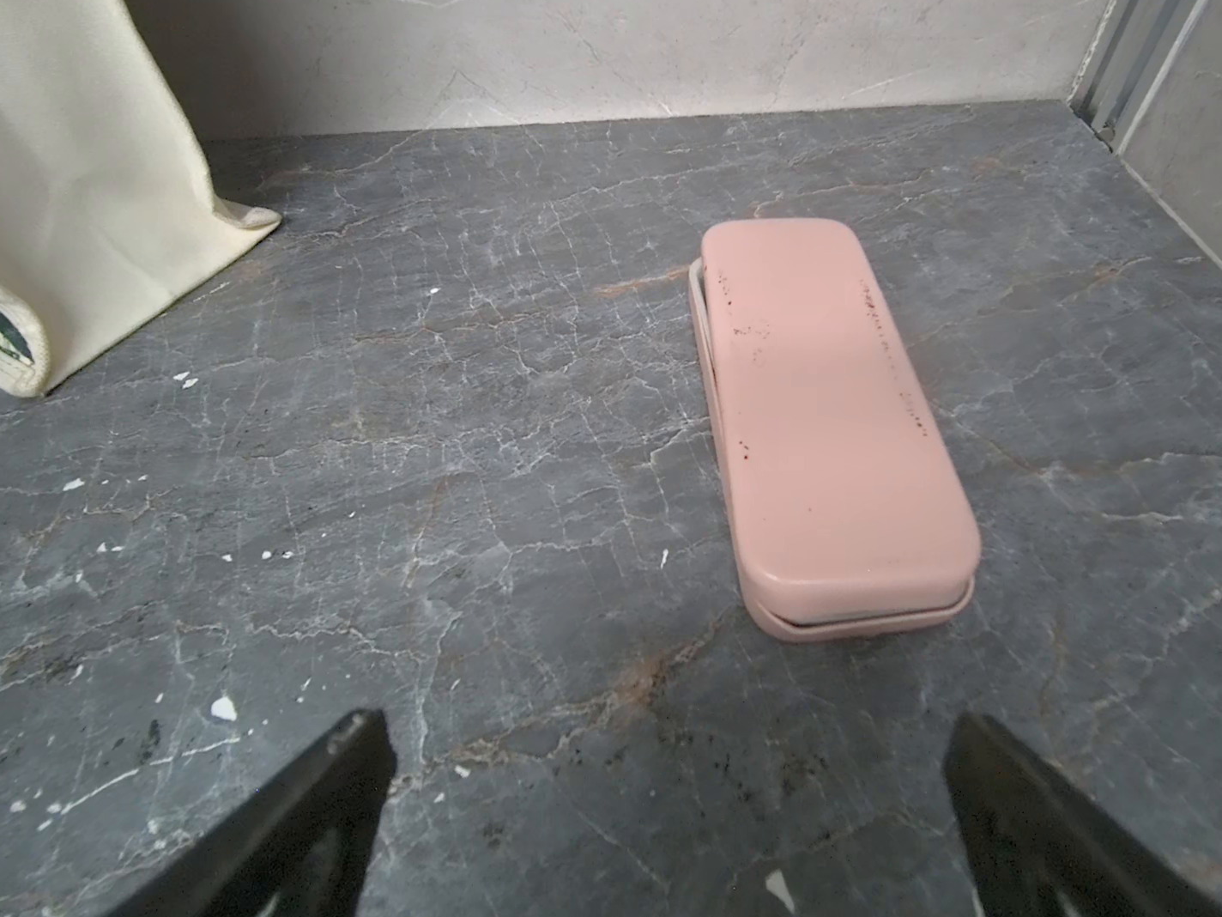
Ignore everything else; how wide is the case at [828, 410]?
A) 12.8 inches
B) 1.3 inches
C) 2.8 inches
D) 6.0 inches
C
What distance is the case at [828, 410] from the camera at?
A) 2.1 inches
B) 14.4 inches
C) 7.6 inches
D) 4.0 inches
C
